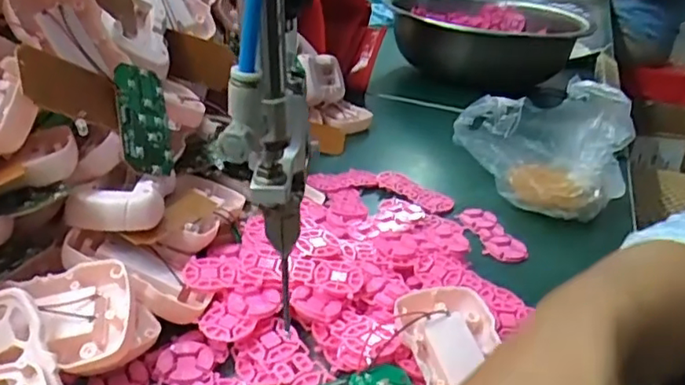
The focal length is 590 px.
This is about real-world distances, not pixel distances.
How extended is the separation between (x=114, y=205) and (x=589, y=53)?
3.035 ft

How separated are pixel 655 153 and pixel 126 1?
1672 mm

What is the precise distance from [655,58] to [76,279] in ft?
6.978

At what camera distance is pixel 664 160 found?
1766mm

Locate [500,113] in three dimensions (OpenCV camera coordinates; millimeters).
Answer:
(131, -66, 492)

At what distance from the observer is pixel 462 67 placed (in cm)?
83.4

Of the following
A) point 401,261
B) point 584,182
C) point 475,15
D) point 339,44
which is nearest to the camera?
point 401,261

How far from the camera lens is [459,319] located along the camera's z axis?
1.130 feet

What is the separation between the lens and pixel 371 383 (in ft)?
1.033

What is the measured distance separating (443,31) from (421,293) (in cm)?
47.4

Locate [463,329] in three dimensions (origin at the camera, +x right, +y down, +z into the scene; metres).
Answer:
(0.070, 0.079, 0.339)

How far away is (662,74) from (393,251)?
1.953m

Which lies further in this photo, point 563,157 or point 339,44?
point 339,44

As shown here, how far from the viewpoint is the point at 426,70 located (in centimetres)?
85.0

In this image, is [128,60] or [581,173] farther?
[581,173]

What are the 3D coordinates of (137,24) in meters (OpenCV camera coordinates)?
(-0.154, -0.126, 0.444)

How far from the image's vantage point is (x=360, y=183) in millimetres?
536

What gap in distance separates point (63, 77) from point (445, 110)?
19.98 inches

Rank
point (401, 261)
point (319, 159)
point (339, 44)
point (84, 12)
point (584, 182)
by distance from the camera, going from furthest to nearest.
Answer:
1. point (339, 44)
2. point (319, 159)
3. point (584, 182)
4. point (401, 261)
5. point (84, 12)

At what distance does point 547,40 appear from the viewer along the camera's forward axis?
78.6 cm

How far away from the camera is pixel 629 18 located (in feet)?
5.582

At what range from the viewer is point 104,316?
28.7 cm

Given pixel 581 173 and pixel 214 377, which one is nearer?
pixel 214 377
